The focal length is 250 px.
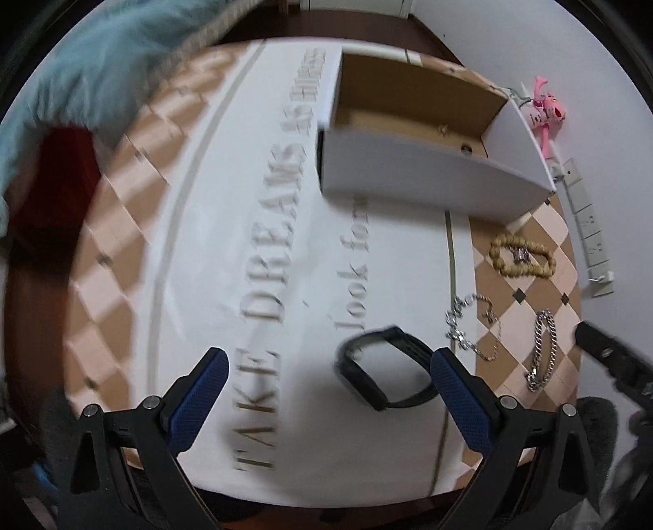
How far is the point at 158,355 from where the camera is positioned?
15.1cm

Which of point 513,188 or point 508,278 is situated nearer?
point 513,188

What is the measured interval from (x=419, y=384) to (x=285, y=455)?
4.20 inches

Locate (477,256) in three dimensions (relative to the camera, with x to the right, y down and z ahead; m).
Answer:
(0.125, -0.017, 0.182)

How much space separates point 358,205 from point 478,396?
15.6 cm

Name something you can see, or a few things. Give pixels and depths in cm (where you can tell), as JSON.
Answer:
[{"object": "black wristband", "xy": [380, 371], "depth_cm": 15.8}, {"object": "thin silver chain", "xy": [469, 326]}, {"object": "open white cardboard box", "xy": [425, 175], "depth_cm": 15.1}, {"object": "teal blanket", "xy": [90, 73]}, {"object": "white lettered cloth", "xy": [253, 261], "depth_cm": 17.2}]

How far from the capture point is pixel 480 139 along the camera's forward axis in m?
0.217

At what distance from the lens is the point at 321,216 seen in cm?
18.3

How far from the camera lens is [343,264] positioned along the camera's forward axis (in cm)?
17.5

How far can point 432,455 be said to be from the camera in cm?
14.2

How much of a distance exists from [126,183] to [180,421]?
0.250 m

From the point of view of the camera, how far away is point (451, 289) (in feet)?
0.571

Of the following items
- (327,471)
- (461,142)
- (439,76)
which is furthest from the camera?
(461,142)

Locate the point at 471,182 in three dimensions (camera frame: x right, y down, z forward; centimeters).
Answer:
(10.1, -6.7, 14.7)

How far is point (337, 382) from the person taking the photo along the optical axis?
0.155 meters

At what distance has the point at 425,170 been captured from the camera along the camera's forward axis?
14.5 centimetres

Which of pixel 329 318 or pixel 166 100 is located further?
pixel 166 100

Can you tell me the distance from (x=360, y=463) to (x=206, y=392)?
12.5 cm
